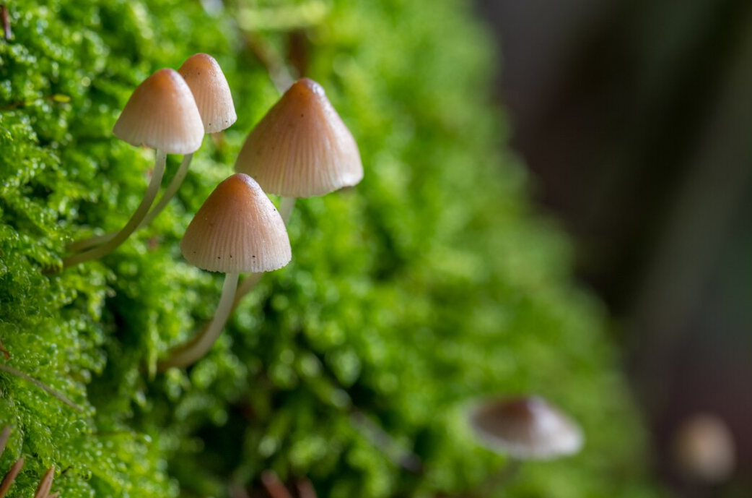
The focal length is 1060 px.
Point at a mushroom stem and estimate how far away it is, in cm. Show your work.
Location: (152, 212)
Edges: (73, 251), (193, 157)
Apparent size = √((193 − 73)² + (251 − 157)²) = 152 px
Real size ≈ 1.5 cm
Distance from the camera = focal length × real size / apparent size = 1060 × 1.5 / 152 = 10.5 cm
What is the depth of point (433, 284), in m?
0.157
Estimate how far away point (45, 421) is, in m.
0.098
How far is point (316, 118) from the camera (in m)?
0.106
